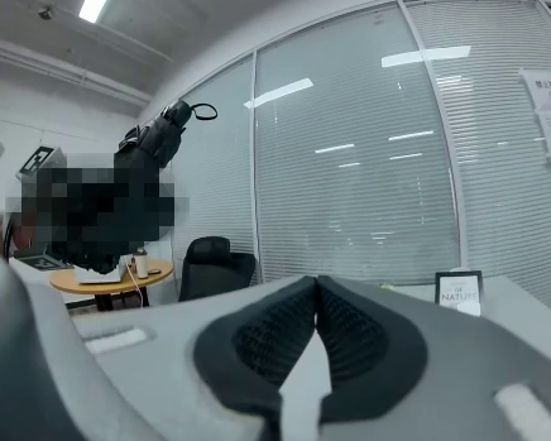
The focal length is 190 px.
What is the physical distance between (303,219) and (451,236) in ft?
2.430

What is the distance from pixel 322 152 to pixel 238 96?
0.855 m

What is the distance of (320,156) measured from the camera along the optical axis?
949 mm

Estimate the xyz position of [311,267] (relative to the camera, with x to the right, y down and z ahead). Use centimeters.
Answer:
(18.9, 25.9, 103.5)

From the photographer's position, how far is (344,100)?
0.839 meters

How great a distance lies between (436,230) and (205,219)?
1500 millimetres

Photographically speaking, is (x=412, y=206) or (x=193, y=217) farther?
(x=193, y=217)

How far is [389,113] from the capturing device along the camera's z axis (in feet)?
2.359

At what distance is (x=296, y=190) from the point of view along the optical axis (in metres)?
1.046

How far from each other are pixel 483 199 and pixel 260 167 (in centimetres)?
121.5

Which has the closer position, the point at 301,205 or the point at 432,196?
the point at 432,196

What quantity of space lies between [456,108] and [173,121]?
109.2 cm

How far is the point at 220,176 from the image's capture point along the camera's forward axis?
1377 mm

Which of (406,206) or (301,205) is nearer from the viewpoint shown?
(406,206)

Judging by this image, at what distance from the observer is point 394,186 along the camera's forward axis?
0.756m

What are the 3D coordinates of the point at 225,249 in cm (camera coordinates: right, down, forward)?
(-29.6, 17.4, 116.0)

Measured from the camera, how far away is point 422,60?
568mm

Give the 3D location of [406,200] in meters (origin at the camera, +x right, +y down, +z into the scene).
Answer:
(0.589, -0.074, 0.733)

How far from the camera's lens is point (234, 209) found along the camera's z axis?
1.312 m

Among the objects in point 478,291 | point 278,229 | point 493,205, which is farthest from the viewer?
point 278,229

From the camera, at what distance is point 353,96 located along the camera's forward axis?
80.9cm

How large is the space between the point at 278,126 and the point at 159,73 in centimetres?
258.0

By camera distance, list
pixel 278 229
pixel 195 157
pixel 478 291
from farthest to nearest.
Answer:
pixel 195 157 > pixel 278 229 > pixel 478 291
